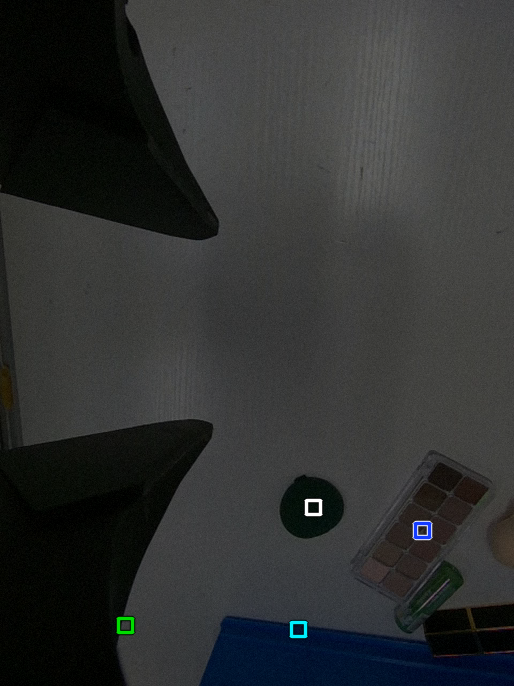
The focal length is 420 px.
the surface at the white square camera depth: 13.5 inches.
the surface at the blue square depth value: 12.8 inches.
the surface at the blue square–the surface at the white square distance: 3.4 inches.
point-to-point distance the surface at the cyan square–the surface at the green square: 7.5 inches.
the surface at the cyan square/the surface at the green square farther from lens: The surface at the green square.
